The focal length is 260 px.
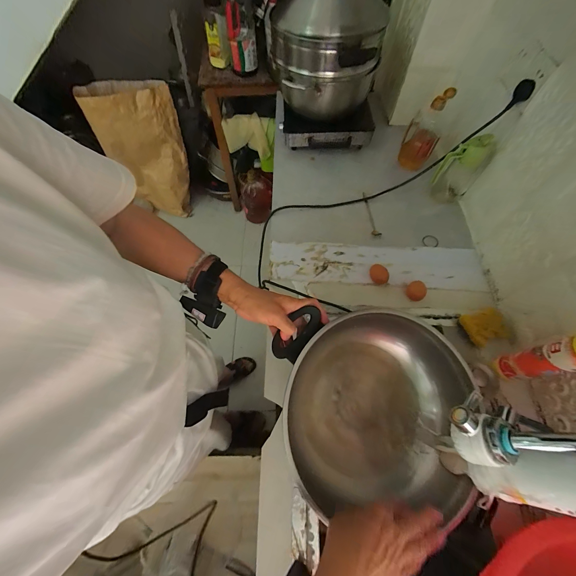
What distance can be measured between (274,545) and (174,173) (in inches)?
67.50

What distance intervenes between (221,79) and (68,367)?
1343 mm

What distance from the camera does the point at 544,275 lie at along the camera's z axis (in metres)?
0.553

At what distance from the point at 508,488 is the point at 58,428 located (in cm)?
45.7

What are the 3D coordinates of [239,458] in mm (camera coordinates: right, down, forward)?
(-135, 478, 738)

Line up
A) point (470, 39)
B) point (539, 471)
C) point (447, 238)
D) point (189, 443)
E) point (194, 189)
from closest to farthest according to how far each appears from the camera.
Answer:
point (539, 471) → point (189, 443) → point (447, 238) → point (470, 39) → point (194, 189)

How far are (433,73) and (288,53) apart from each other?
0.549 meters

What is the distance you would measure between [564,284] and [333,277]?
45.5 cm

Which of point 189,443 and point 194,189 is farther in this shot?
point 194,189

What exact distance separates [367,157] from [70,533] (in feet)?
3.592

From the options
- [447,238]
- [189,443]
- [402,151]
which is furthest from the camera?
[402,151]

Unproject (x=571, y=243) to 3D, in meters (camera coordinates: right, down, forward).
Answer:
(0.546, -0.086, 0.507)

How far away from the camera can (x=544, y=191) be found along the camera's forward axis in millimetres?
566

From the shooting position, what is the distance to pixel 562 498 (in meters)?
0.278

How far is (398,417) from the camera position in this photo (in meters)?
0.493

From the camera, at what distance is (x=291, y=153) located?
872mm

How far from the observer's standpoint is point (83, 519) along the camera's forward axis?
0.592ft

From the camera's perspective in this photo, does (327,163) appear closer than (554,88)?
No

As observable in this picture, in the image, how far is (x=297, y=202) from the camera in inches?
30.53

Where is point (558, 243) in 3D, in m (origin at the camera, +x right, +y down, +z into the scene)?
(0.546, -0.089, 0.531)

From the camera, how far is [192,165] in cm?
164.2

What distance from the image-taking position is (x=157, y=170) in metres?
1.535

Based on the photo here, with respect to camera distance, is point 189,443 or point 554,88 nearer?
point 189,443
